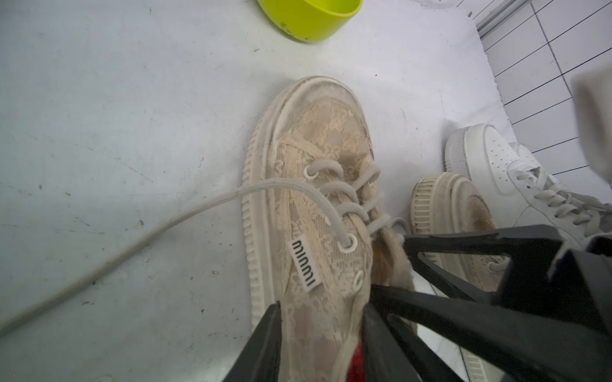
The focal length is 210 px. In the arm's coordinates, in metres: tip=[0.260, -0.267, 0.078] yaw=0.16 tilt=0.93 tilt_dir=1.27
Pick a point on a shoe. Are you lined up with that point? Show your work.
Shoe: at (311, 258)
Where the gripper would land if lowered straight down: (314, 312)
Offset right in the image ≈ 0.001 m
Offset up in the image ≈ 0.022 m
Image right, in the arm's axes = (cos(yaw), sin(yaw)) = (cos(0.16), sin(0.16)) = (0.987, 0.159)
Image up, in the arm's axes = (-sin(yaw), cos(yaw)) = (-0.159, 0.987)
Move = offset right · image right + offset up · image up = 0.001 · (0.987, 0.159) + 0.022 · (-0.159, 0.987) = (-0.003, 0.022) m
Goal = tip + move = (0.260, -0.267) + (-0.003, 0.022) = (0.257, -0.245) m
Length of the move = √((-0.003)² + 0.022²) = 0.022 m
Lined up (within 0.02 m)? 0.022 ≥ 0.02, so no
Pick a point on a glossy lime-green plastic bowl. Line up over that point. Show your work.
Glossy lime-green plastic bowl: at (309, 20)
Where the gripper would land if lowered straight down: (314, 312)
Offset right in the image ≈ 0.008 m (measured parallel to the ground, though from here the point appears left of the landing spot)
Offset up in the image ≈ 0.208 m
Image right, in the arm's axes = (cos(yaw), sin(yaw)) = (cos(0.16), sin(0.16)) = (0.987, 0.159)
Image up, in the arm's axes = (-sin(yaw), cos(yaw)) = (-0.159, 0.987)
Move = offset right · image right + offset up · image up = 0.008 · (0.987, 0.159) + 0.208 · (-0.159, 0.987) = (-0.025, 0.207) m
Goal = tip + move = (0.260, -0.267) + (-0.025, 0.207) = (0.235, -0.060) m
Length of the move = √((-0.025)² + 0.207²) = 0.209 m
Lined up before the move (within 0.02 m)? 0.209 ≥ 0.02, so no
